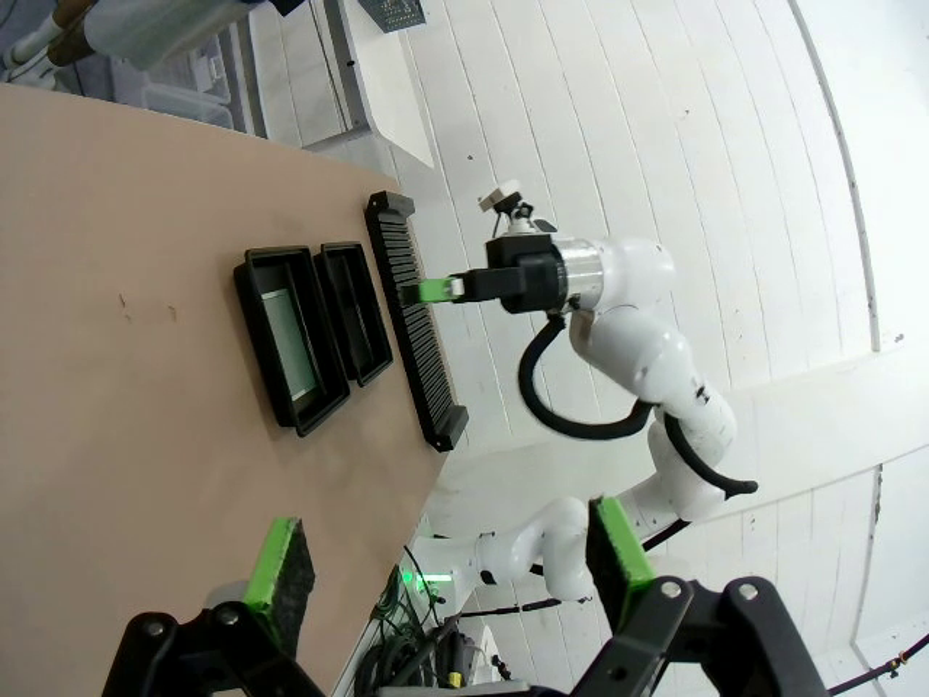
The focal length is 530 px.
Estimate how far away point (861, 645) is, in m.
2.093
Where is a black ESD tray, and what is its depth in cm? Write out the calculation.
Pixel: (282, 301)
Endpoints: (266, 248), (318, 425)
Size in pixels = √((318 − 266)² + (425 − 248)²) = 184 px
Physical size ≈ 19.1 cm
Distance from the camera = focal length × physical size ÷ size in pixels = 530 × 19.1 ÷ 184 = 55.0 cm
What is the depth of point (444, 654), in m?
1.101
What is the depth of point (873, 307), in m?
1.807
